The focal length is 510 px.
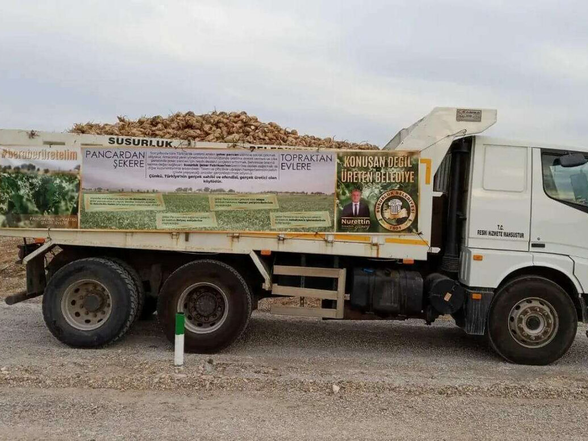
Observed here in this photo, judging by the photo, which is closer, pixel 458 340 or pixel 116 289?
pixel 116 289

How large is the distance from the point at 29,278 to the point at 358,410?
4785 millimetres

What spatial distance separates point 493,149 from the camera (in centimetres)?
654

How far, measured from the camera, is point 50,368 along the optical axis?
18.9 feet

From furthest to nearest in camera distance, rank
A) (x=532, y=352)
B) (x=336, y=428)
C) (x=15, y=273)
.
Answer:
(x=15, y=273), (x=532, y=352), (x=336, y=428)

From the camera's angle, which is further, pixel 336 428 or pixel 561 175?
pixel 561 175

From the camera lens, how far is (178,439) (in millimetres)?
4095

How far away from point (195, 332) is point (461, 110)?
14.5 ft

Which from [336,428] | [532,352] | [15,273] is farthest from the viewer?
[15,273]

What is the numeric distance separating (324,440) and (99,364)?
122 inches

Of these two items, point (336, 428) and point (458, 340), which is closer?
point (336, 428)

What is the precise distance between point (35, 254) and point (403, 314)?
484cm

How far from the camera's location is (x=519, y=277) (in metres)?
6.46

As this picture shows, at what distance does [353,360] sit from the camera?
647 centimetres

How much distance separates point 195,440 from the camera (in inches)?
160

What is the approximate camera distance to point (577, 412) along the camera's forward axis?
4.83 m

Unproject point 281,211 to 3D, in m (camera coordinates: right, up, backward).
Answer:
(-0.16, 0.12, -6.52)

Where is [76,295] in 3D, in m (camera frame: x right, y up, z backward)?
(-2.84, -0.98, -6.78)

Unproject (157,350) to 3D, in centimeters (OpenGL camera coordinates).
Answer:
(-178, -169, -673)

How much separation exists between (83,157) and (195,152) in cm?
143

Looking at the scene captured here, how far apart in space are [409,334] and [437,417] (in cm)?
341

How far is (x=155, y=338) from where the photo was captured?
288 inches

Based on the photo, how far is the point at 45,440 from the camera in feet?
13.3
